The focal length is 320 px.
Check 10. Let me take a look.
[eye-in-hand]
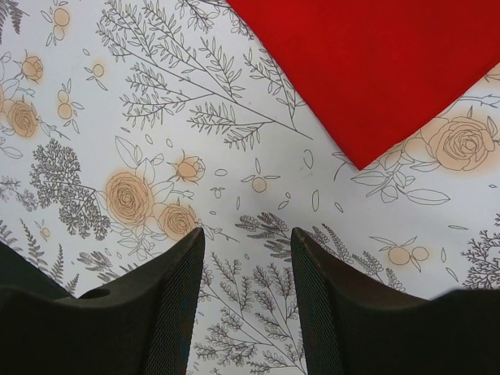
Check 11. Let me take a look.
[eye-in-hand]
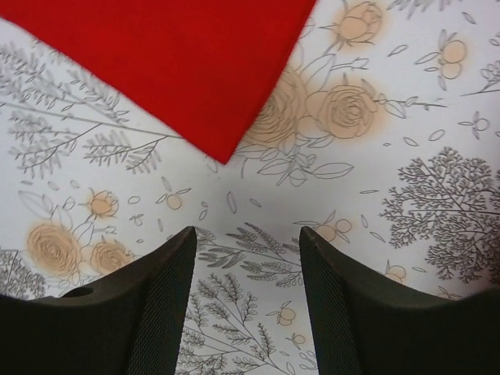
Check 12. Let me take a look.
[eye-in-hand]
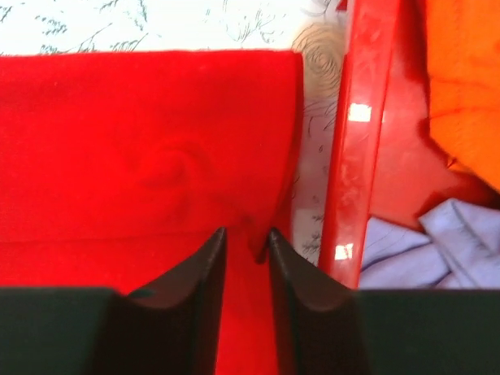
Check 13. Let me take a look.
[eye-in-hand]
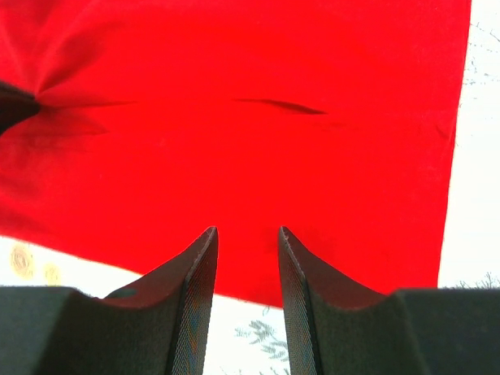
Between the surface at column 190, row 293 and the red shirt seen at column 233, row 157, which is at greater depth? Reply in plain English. Of the surface at column 190, row 293 and the red shirt seen at column 233, row 157, the more distant from the viewpoint is the red shirt seen at column 233, row 157.
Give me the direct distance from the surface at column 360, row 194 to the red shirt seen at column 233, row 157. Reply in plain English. distance from the surface at column 360, row 194 to the red shirt seen at column 233, row 157 is roughly 8.3cm
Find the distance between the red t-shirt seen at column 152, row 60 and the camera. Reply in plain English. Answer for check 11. The camera sees the red t-shirt seen at column 152, row 60 at a depth of 16.6cm.
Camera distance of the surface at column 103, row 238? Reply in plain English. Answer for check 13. The scene depth at the surface at column 103, row 238 is 25.6cm.
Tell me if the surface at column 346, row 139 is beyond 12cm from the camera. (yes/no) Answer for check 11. Yes
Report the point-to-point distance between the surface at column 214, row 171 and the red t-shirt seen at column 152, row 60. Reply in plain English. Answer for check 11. The red t-shirt seen at column 152, row 60 lies at a distance from the surface at column 214, row 171 of about 6.6cm.
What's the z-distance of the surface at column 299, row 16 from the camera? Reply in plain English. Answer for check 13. Seen from the camera, the surface at column 299, row 16 lies at a depth of 19.0cm.
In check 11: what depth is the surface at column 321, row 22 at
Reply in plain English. Seen from the camera, the surface at column 321, row 22 lies at a depth of 15.0cm.
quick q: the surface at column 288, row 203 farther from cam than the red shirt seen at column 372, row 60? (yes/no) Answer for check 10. Yes
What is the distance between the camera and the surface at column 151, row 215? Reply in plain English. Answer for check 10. The surface at column 151, row 215 lies at roughly 22.3cm from the camera.
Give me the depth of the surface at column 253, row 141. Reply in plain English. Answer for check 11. The surface at column 253, row 141 sits 17.1cm from the camera.
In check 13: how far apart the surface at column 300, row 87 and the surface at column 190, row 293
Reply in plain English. The distance from the surface at column 300, row 87 to the surface at column 190, row 293 is 14.9cm.
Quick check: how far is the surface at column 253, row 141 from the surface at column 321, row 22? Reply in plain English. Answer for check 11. Measured point to point, the surface at column 253, row 141 and the surface at column 321, row 22 are 6.5cm apart.
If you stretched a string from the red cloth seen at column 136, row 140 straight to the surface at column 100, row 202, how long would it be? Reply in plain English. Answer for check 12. From the red cloth seen at column 136, row 140 to the surface at column 100, row 202 it is 4.2cm.
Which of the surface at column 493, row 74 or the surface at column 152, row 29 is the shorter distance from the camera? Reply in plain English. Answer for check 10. The nearer to the camera, of the surface at column 493, row 74 and the surface at column 152, row 29, is the surface at column 493, row 74.
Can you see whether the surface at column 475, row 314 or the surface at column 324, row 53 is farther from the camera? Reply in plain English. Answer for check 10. Out of the surface at column 475, row 314 and the surface at column 324, row 53, the one further from the camera is the surface at column 324, row 53.
